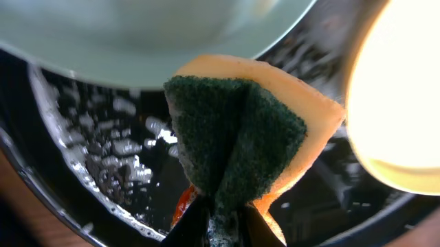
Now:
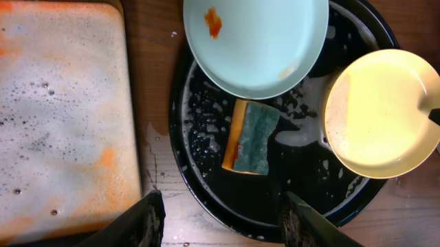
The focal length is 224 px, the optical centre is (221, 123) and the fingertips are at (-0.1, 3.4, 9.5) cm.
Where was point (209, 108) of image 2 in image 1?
[107, 110]
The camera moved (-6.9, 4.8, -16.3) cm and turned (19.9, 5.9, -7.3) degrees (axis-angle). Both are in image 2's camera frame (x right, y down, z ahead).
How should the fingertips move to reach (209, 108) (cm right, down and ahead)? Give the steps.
Match in image 1: (107, 110)
Lens distortion: small
Without the rotation = (107, 110) rotated by (-19.9, -5.9, 7.3) degrees = (70, 173)
Shift in x = 70 - 209 = -139 px
Pixels from centre = 70 - 221 = -151 px
Depth = (focal length * move right - pixels from centre * move ahead) / shift = (224 * (-6.9) - (-151) * (-16.3)) / (-139) = (-1545.6 - 2461.3) / (-139) = -4006.9 / (-139) = 28.8 cm
Right of the camera = (x - centre x) * depth / focal length = (209 - 221) * 28.8 / 224 = -1.5 cm
Down from the camera = (y - centre y) * depth / focal length = (108 - 123) * 28.8 / 224 = -1.9 cm
Offset = (right, down, depth) - fingertips = (-1.5, -1.9, 28.8) - (-0.1, 3.4, 9.5) = (-1.4, -5.3, 19.3) cm
Would the fingertips close on that exact spot? no
